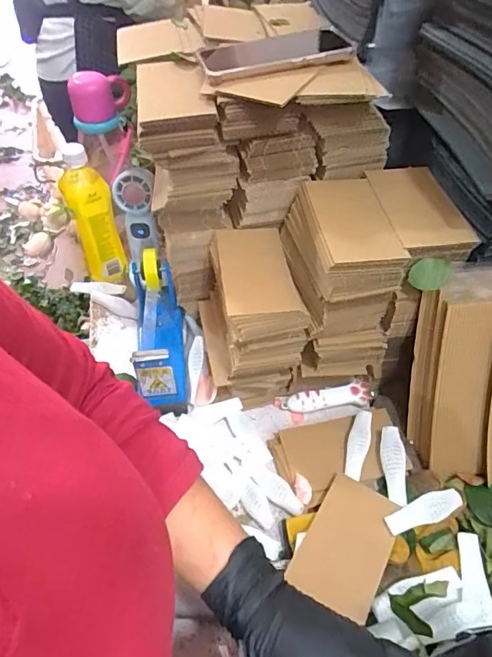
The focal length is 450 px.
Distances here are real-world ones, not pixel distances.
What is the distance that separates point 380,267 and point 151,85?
0.396 metres

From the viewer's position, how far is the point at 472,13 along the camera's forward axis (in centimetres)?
41.9

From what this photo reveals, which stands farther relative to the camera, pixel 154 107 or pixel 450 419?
pixel 154 107

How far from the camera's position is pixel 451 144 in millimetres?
475

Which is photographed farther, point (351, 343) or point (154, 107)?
point (154, 107)

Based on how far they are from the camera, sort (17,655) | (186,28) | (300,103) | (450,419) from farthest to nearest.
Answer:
(186,28) > (450,419) > (300,103) > (17,655)

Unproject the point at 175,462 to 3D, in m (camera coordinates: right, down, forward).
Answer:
(-0.053, 0.101, 0.343)

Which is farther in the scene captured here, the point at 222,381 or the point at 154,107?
the point at 154,107

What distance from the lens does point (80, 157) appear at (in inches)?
23.99

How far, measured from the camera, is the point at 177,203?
1.780 feet

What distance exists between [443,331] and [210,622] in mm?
369

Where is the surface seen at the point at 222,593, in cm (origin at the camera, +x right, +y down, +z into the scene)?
(-1.5, 17.1, 29.9)

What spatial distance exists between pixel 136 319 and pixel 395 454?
41.4 centimetres

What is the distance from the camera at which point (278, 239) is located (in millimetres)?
566

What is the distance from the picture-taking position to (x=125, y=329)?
0.698 meters

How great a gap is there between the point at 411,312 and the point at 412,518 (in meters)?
0.215

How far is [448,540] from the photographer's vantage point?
46.9 centimetres

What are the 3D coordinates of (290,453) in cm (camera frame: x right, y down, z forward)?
(5.3, 14.8, 54.2)

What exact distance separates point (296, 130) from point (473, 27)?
7.55 inches

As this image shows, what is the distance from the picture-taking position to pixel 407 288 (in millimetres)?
478

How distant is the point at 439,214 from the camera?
1.579ft

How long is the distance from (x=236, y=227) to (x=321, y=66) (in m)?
0.203

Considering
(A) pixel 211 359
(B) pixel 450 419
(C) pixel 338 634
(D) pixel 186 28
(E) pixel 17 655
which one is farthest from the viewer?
(D) pixel 186 28
